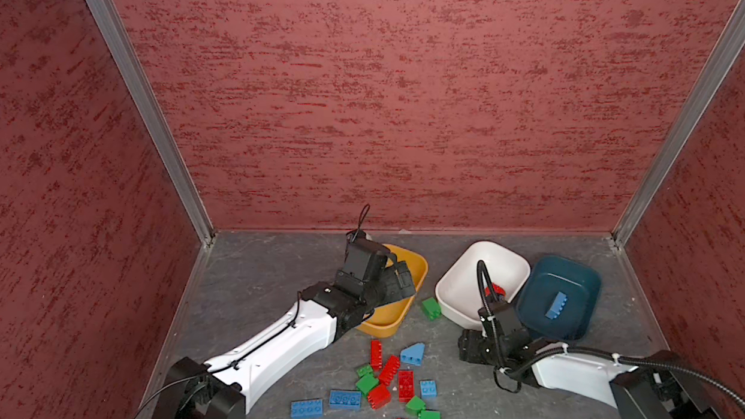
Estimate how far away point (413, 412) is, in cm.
90.3
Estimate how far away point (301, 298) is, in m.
0.625
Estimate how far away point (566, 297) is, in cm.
106.2
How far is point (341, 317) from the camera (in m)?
0.620
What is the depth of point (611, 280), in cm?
114.6
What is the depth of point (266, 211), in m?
1.219
